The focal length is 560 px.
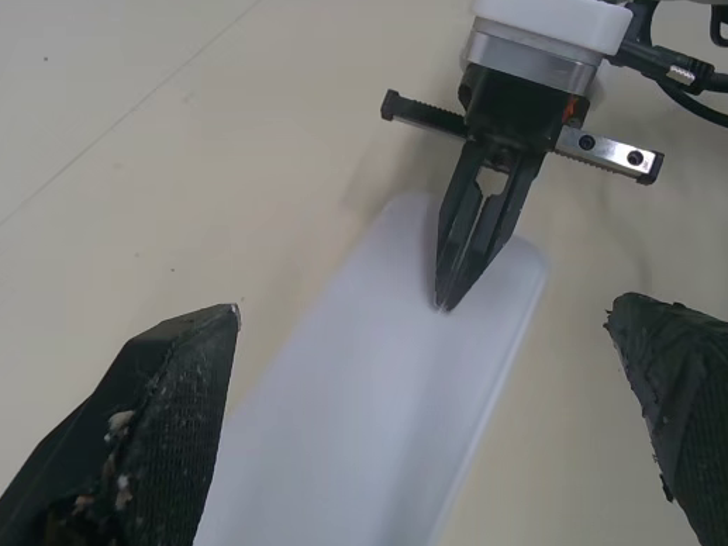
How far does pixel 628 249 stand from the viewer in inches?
12.14

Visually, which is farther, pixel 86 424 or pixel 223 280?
pixel 223 280

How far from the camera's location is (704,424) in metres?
0.073

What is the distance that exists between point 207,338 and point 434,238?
0.220 metres

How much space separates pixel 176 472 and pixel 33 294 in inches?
8.98

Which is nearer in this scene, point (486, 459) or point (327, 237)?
point (486, 459)

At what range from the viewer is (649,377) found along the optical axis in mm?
85

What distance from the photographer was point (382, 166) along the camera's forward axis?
332 millimetres

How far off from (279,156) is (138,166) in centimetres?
7.9

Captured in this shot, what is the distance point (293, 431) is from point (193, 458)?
152mm

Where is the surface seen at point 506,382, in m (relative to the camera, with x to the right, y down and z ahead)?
(0.064, 0.049, 0.251)

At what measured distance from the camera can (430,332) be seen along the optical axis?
0.849 feet

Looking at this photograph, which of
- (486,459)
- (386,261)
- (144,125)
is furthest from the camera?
(144,125)

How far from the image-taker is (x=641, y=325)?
8.9cm

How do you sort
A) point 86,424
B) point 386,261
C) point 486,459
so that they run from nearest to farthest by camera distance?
point 86,424 → point 486,459 → point 386,261

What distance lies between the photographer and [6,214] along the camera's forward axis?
0.959ft

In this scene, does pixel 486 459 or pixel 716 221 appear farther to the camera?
pixel 716 221

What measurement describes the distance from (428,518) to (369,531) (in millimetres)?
23

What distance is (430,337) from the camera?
0.258 meters

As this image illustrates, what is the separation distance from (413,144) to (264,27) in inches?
6.76

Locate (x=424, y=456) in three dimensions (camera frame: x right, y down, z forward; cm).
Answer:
(2.5, 7.5, 22.6)

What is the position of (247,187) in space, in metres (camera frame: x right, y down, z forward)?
(-0.064, -0.047, 0.313)

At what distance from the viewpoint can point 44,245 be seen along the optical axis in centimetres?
28.1
